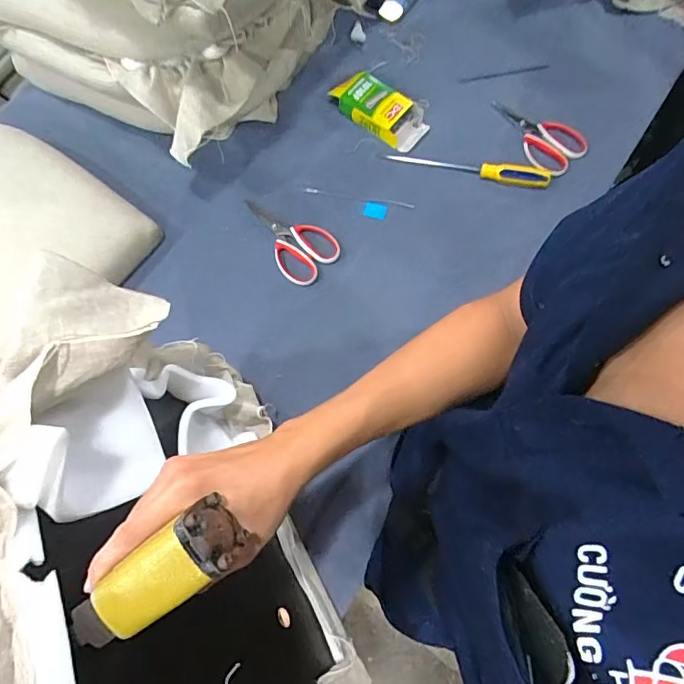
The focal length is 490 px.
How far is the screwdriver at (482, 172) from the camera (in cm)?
82.7
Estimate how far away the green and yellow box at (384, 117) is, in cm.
85.7
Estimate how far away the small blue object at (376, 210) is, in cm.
82.2
